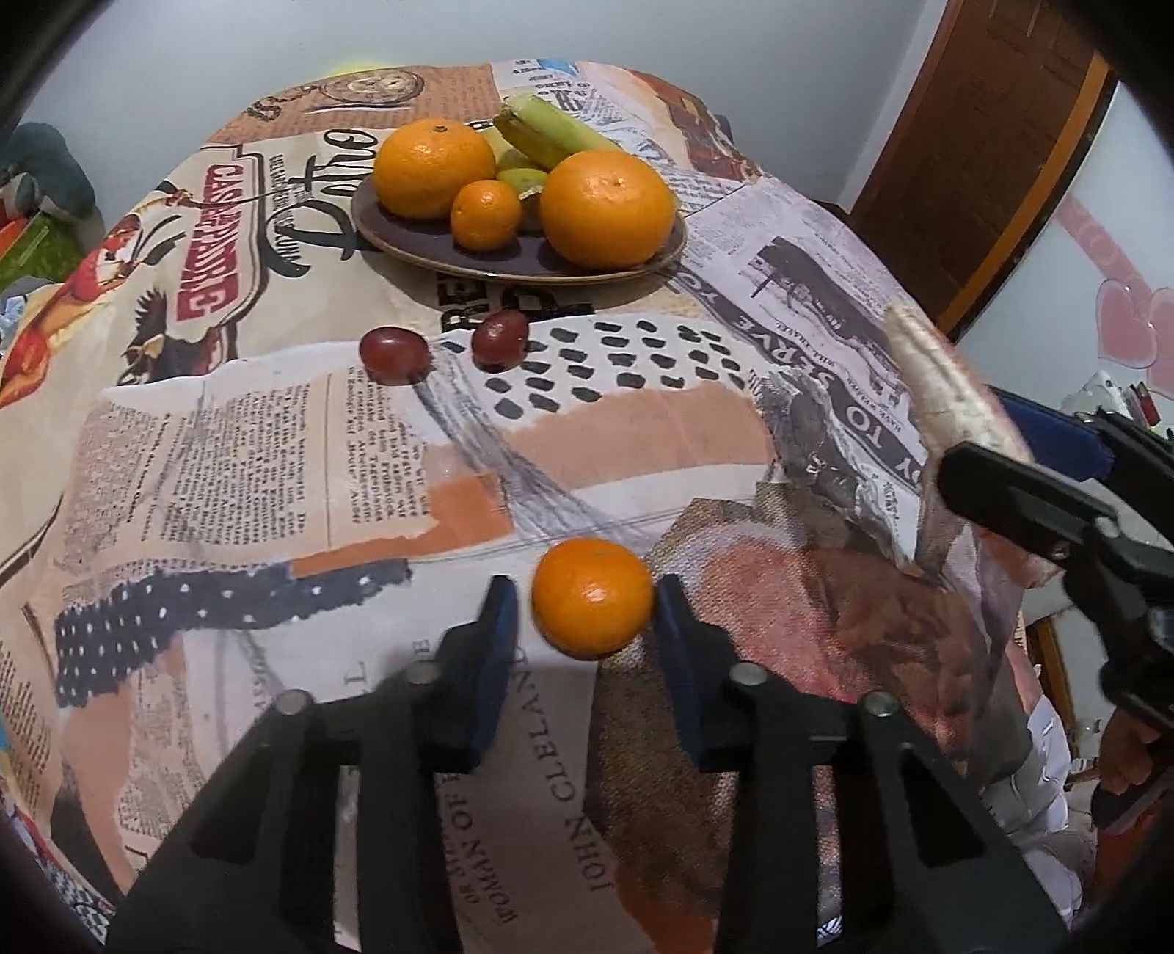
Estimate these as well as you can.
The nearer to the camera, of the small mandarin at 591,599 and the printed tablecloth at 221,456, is the small mandarin.
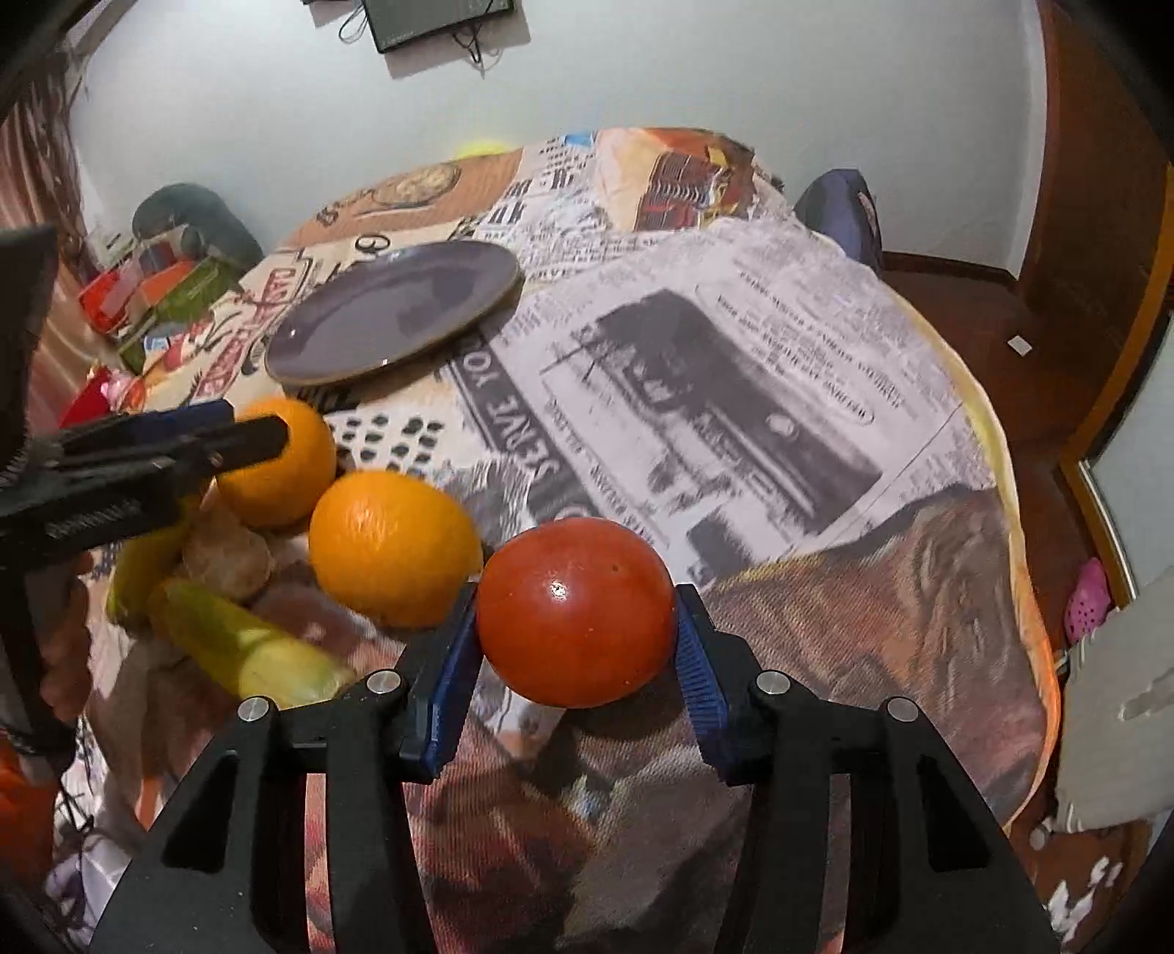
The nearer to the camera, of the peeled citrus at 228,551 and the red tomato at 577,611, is the red tomato.
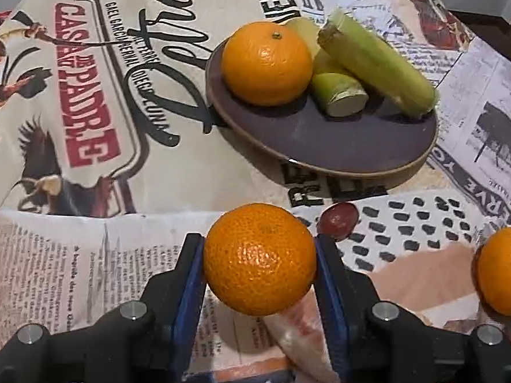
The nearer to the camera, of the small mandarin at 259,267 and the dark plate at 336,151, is the small mandarin.
